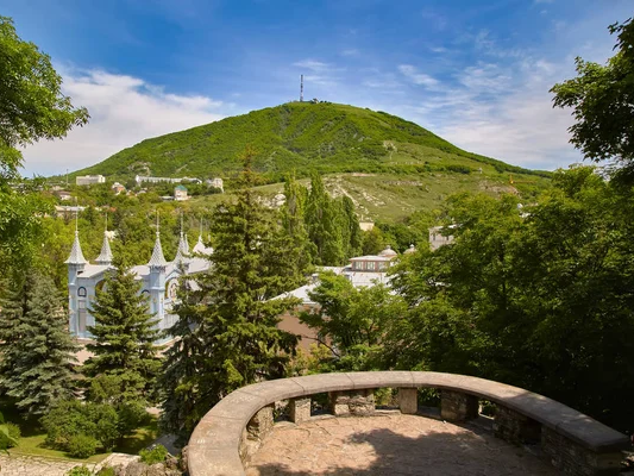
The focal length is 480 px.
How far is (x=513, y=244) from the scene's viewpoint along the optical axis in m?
10.7

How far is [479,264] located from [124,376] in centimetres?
1371

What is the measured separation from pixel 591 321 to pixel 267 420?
536cm

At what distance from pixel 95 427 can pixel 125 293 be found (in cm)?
528

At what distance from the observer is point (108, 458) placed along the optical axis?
13564 mm

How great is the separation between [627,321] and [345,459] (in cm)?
480

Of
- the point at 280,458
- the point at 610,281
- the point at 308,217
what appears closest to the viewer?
the point at 280,458

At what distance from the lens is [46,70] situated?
27.7ft

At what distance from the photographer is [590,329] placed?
7.55 metres

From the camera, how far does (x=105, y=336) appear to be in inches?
732

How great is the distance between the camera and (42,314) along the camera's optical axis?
62.6 ft

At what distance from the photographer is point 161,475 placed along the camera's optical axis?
4888mm

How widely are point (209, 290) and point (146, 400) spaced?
7431 mm

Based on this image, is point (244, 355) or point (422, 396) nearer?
point (422, 396)

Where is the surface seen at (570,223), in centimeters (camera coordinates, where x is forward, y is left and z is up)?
(968, -507, 30)

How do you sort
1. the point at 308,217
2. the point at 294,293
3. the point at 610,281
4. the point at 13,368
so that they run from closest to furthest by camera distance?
1. the point at 610,281
2. the point at 13,368
3. the point at 294,293
4. the point at 308,217

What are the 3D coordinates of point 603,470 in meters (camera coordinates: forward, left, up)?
(4.56, -2.70, -2.19)

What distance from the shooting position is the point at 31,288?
20.5 meters

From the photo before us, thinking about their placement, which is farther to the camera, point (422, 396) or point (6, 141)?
point (422, 396)

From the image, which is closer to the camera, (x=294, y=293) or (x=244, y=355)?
(x=244, y=355)

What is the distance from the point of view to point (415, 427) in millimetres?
6259

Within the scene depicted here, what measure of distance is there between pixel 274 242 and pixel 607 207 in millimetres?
8259

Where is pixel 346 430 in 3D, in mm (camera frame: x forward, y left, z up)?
(6111, -379, -2464)
